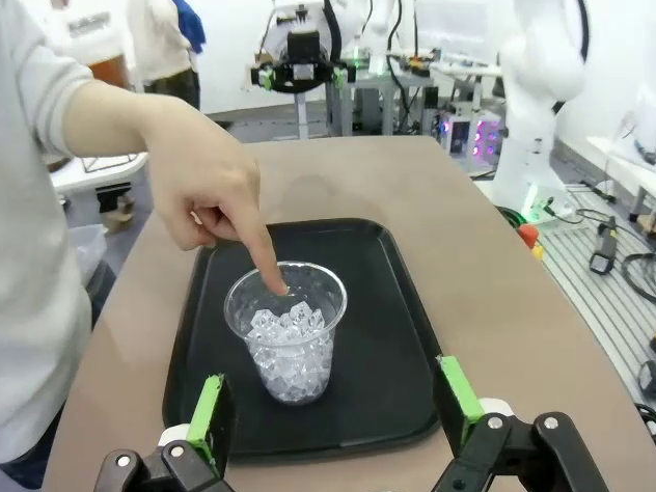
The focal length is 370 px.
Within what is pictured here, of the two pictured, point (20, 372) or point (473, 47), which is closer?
point (20, 372)

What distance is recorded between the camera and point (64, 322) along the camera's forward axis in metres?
0.38

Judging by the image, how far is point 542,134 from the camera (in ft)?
2.22

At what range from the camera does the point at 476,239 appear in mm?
530

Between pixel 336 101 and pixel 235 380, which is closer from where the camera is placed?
pixel 235 380

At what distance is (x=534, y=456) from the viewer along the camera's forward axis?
9.4 centimetres

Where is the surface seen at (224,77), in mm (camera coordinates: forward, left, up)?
(3825, 1161, 1905)

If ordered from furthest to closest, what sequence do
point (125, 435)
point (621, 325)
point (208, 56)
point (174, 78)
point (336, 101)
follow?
point (208, 56)
point (336, 101)
point (174, 78)
point (621, 325)
point (125, 435)

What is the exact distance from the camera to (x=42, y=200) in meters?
0.36

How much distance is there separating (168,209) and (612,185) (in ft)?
11.65

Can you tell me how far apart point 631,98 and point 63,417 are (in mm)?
3402

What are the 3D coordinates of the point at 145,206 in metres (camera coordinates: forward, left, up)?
(2.544, 1.347, 0.308)

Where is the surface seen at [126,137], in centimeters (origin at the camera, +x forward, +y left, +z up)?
(29.3, 18.0, 9.9)

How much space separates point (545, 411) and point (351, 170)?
1.799 ft

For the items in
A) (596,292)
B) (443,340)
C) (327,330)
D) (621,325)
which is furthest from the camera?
(596,292)

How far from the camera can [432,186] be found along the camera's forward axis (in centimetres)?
66.6

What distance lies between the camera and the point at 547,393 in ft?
1.04

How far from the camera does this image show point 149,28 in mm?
1682

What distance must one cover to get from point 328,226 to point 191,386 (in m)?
0.30

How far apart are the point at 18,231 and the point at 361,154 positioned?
661mm

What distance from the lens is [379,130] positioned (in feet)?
9.16

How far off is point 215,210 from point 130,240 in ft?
7.26
